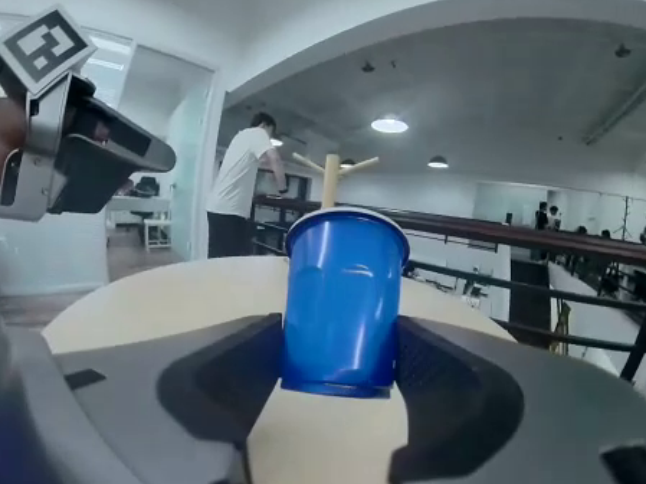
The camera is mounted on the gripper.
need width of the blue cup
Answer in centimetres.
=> Somewhere near 6 centimeters.
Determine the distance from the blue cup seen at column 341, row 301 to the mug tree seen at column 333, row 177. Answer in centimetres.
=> My estimate is 26 centimeters.
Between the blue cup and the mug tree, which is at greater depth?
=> That's the mug tree.
